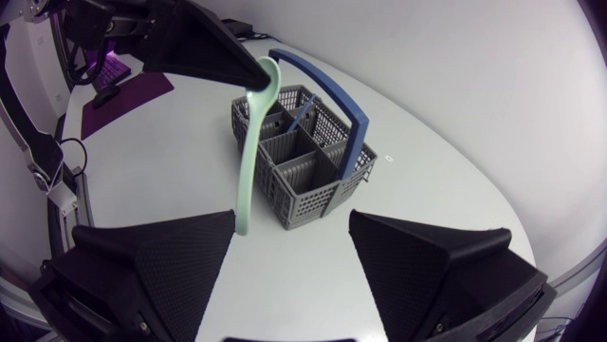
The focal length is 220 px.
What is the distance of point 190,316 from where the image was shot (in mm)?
58

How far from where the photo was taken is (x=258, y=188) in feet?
1.269

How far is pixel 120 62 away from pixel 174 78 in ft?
1.333

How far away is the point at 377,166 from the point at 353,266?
9.20 inches

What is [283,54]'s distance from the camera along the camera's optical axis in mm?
288

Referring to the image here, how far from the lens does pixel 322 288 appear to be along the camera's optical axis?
0.283 metres

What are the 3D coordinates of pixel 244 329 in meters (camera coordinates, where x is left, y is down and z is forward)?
(0.071, 0.236, 0.228)

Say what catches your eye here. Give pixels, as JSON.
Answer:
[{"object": "green utensil", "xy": [248, 152]}]

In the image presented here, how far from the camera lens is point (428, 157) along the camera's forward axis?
504 mm

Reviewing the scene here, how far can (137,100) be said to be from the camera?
520mm

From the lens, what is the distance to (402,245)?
0.197 ft

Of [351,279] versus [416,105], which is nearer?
[351,279]

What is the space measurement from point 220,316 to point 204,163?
0.936ft

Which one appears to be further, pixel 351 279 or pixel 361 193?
pixel 361 193

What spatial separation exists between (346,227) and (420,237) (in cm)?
32.1

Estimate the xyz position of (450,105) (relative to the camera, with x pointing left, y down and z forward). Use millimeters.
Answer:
(-483, -167, 526)

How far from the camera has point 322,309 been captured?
260mm

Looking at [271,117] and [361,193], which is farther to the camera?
[361,193]
